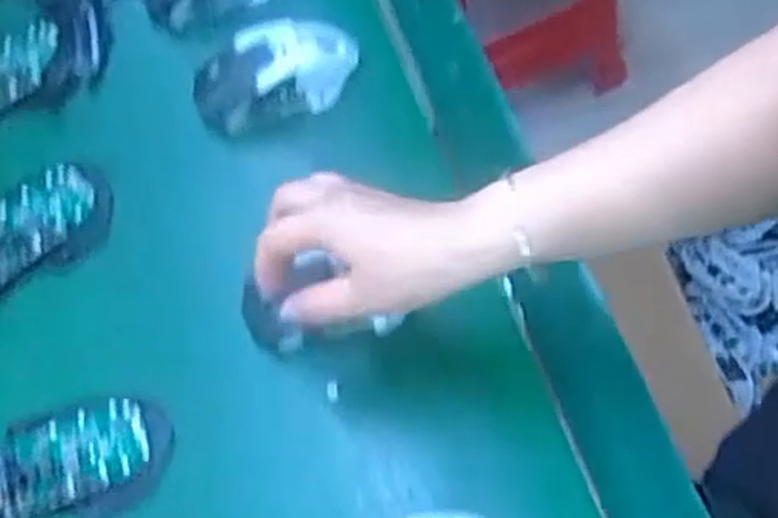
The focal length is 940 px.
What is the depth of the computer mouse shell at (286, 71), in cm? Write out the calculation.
Edge pixels: (195, 104), (358, 46)
Physical size ~ 12.2 cm
Size in the image = sqrt((358 - 195)**2 + (104 - 46)**2) = 173 px
Depth = focal length * physical size / size in the image = 940 * 12.2 / 173 = 66.3 cm
